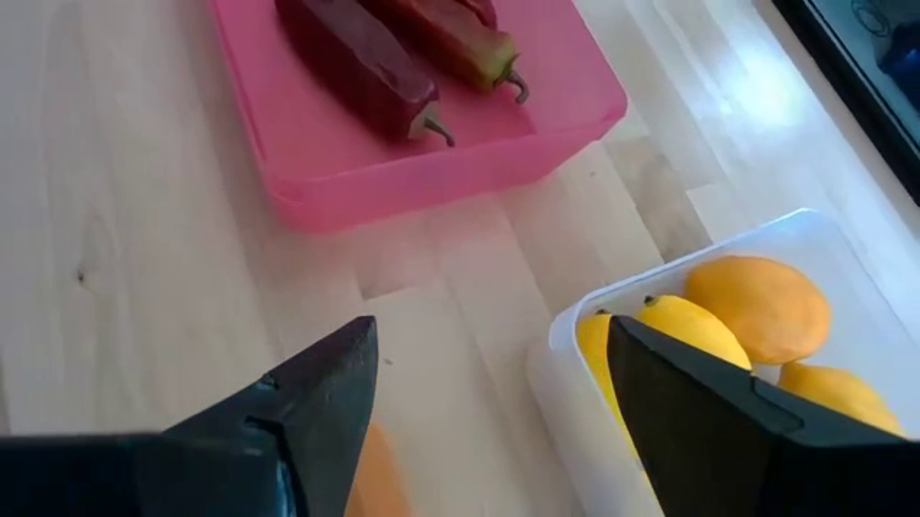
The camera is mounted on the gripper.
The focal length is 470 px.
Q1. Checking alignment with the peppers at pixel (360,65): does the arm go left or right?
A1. left

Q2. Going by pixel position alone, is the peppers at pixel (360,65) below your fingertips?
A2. no

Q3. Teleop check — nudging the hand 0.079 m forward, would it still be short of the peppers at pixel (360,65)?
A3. yes

